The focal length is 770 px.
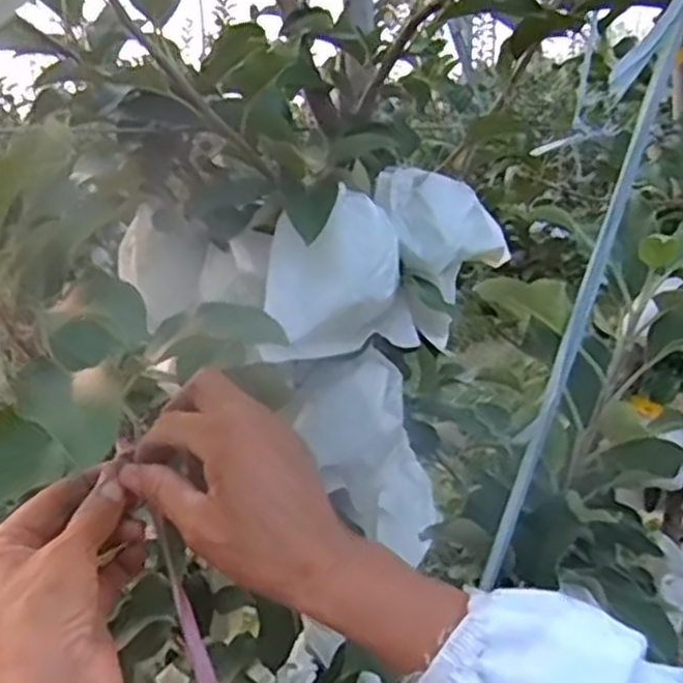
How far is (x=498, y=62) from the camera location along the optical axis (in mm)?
601

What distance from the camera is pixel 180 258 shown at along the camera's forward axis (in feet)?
1.820

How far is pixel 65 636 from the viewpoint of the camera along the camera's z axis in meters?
0.331

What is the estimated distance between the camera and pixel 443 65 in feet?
2.058

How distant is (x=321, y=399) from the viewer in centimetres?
54.5

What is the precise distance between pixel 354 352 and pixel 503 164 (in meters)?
0.501

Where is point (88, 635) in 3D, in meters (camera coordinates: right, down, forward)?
(-0.108, 0.125, 0.338)

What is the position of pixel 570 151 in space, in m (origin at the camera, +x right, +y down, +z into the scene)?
(0.271, -0.225, 0.900)

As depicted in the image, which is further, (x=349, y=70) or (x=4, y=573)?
(x=349, y=70)

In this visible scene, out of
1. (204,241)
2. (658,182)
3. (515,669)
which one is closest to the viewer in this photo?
(515,669)

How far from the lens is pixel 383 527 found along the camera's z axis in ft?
1.895

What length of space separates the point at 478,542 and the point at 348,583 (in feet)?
0.378

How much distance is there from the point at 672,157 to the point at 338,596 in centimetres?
83.3

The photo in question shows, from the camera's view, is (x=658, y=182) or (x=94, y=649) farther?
(x=658, y=182)

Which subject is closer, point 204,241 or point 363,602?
point 363,602

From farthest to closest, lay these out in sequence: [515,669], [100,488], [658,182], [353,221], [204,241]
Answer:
[658,182] → [204,241] → [353,221] → [100,488] → [515,669]

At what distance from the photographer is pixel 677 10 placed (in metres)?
0.353

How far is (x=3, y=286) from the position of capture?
322 millimetres

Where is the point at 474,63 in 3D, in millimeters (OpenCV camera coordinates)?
(110, -229, 620)

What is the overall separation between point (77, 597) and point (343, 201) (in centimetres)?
27.4

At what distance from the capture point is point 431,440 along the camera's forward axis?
2.223 feet

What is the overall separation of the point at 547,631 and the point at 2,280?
10.54 inches

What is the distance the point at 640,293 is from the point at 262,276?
23.2 cm
